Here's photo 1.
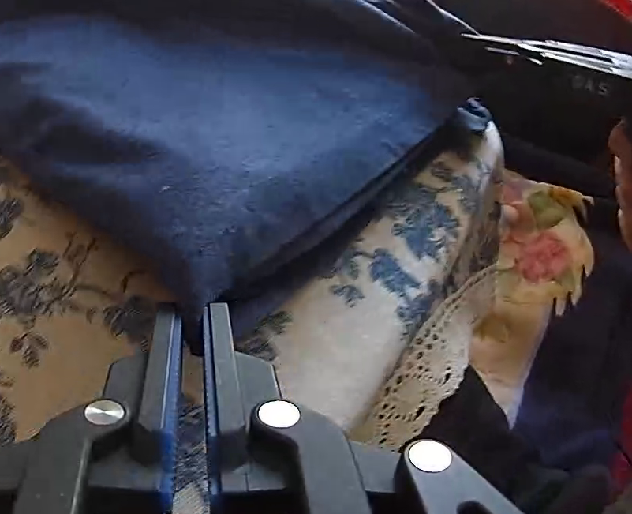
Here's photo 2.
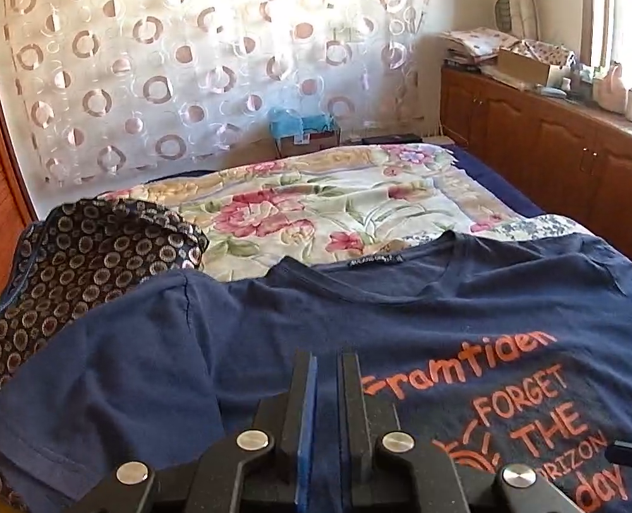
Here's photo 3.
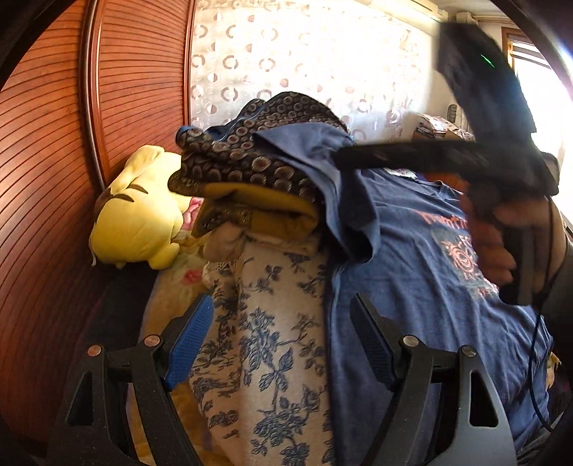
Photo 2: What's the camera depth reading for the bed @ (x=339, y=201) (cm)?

114.1

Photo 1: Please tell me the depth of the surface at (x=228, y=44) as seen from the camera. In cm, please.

23.0

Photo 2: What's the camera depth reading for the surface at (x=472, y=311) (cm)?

35.4

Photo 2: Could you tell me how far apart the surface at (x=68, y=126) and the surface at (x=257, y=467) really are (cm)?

217.0

